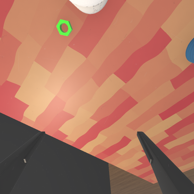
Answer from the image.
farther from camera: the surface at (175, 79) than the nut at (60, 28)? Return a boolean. true
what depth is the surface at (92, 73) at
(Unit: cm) Close to 21.2 cm.
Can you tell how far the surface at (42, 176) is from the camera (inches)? Somewhere near 18.2 in.
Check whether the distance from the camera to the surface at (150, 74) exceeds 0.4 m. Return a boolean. false
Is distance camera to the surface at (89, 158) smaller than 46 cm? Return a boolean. false
